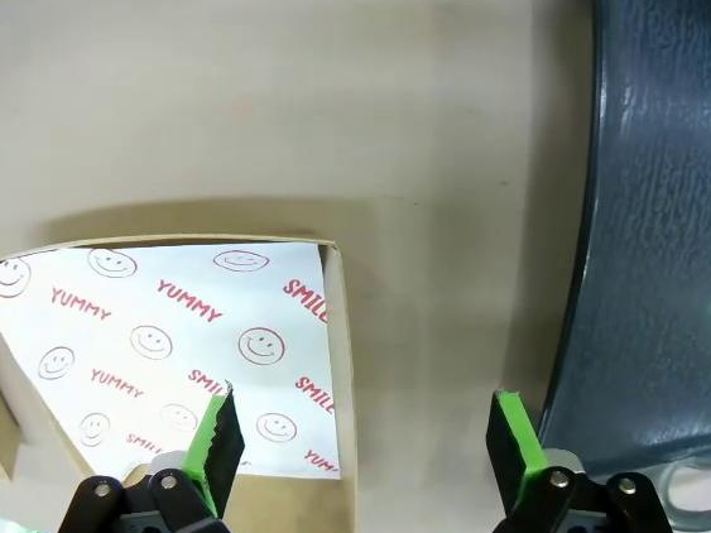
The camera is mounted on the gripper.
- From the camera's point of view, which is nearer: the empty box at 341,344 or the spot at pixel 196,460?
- The spot at pixel 196,460.
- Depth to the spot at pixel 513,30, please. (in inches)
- 4.8 inches.
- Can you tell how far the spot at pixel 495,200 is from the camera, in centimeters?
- 14.4 centimeters.
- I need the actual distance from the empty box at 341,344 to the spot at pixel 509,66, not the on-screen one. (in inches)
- 4.4 inches.
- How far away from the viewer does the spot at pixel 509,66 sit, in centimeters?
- 12.6 centimeters.
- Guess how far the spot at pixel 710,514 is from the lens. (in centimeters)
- 17.5 centimeters.
